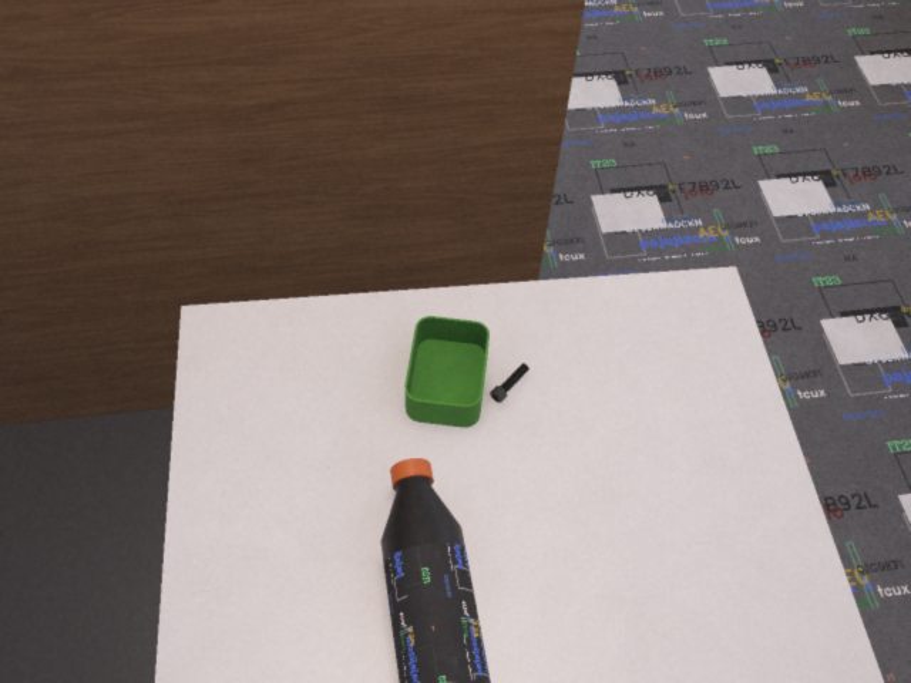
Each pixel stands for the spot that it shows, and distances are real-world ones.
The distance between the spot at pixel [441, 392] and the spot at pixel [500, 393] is 4.7 cm.
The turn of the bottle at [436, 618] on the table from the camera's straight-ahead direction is 12°.
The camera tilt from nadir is 34°.
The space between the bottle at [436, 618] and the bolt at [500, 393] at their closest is 8.7 cm.
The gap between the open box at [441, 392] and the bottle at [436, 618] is 4.9 cm.
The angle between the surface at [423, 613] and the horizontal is 17°.
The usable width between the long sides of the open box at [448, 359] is 5.6 cm.
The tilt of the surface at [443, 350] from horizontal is 0°.
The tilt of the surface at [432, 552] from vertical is 83°.
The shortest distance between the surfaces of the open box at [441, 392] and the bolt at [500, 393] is 0.5 cm.
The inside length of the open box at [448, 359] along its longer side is 7.5 cm.
